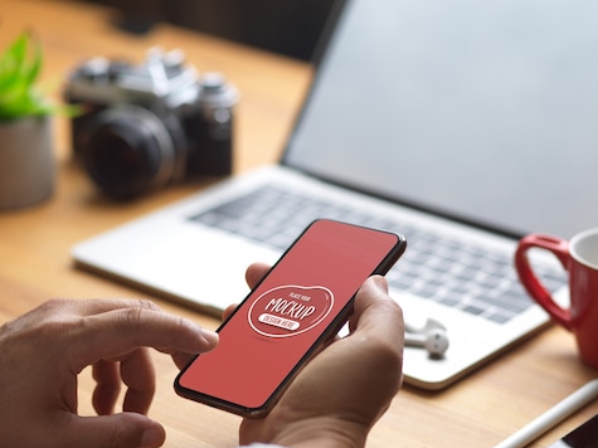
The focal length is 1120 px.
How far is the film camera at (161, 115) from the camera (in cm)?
117.2
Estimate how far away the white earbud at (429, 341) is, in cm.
86.6
